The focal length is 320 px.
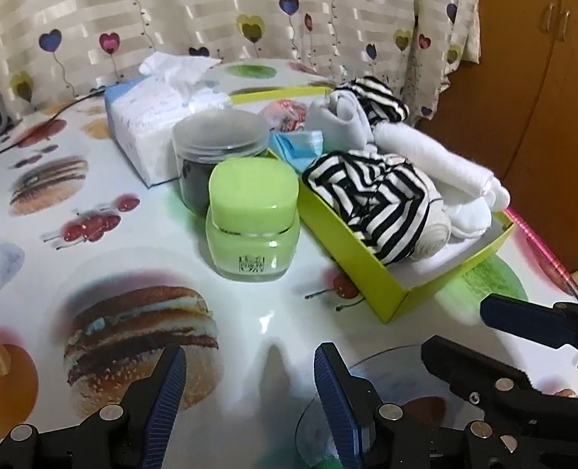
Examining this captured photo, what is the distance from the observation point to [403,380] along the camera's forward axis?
155 millimetres

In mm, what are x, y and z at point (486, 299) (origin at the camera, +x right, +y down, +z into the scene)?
(110, 32, 147)

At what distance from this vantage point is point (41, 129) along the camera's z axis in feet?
1.161

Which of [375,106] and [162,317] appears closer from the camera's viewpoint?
[162,317]

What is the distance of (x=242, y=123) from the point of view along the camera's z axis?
219 mm

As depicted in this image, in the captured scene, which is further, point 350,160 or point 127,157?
point 127,157

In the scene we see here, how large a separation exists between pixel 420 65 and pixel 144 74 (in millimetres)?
881

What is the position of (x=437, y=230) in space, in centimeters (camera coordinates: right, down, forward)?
(9.7, -0.5, 19.1)

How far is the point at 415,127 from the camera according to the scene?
107.2cm

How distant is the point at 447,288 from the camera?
0.674 feet

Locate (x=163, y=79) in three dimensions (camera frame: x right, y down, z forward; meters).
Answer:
(-0.110, -0.147, 0.252)

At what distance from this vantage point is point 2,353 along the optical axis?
0.420ft

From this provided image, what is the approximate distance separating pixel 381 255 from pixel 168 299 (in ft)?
0.429

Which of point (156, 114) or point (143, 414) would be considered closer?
point (143, 414)

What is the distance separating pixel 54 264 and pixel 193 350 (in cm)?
12.9

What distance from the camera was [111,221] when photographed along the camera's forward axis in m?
0.220

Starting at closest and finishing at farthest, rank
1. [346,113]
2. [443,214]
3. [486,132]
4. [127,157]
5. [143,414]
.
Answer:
1. [143,414]
2. [443,214]
3. [346,113]
4. [127,157]
5. [486,132]

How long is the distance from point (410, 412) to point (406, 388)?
1.4 cm

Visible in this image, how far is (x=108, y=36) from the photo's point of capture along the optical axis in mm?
462

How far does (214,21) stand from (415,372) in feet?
2.336

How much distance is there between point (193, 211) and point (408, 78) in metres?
0.970

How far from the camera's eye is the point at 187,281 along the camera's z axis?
18.8 centimetres

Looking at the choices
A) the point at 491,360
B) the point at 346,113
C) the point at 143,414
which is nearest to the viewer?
the point at 143,414
